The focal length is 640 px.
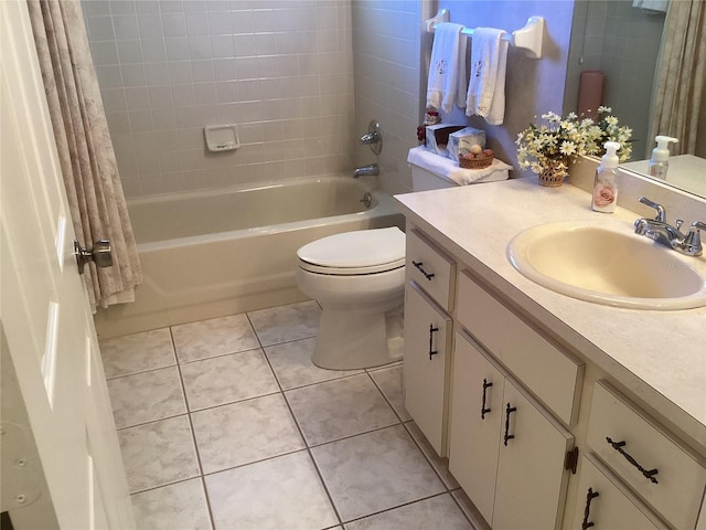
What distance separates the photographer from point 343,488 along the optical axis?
6.46 feet

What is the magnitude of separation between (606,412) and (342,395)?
1333 mm

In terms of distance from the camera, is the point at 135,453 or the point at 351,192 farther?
the point at 351,192

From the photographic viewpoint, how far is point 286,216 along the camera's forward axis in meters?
3.62

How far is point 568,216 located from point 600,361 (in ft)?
2.21

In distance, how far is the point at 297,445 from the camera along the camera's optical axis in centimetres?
215

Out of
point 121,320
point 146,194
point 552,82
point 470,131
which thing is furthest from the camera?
point 146,194

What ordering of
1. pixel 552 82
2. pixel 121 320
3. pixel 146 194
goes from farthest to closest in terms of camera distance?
pixel 146 194, pixel 121 320, pixel 552 82

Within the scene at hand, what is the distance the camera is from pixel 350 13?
3.35 m

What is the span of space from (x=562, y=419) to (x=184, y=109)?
2.58 m

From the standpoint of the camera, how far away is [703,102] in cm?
158

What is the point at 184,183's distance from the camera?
134 inches

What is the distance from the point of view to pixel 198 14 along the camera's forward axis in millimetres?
3115

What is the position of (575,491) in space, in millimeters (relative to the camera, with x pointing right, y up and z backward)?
(457, -466, -1323)

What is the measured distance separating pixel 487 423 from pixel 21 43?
129cm

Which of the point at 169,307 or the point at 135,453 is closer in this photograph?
the point at 135,453

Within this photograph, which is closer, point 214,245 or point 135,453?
point 135,453

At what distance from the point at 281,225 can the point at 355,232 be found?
1.61 ft

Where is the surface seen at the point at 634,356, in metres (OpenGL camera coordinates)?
(0.49, -0.16, -1.11)

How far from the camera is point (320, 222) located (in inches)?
120

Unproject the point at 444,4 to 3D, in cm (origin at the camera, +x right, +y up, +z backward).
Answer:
(36, 102, -252)

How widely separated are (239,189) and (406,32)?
126 cm

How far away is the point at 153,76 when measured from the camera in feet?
10.3
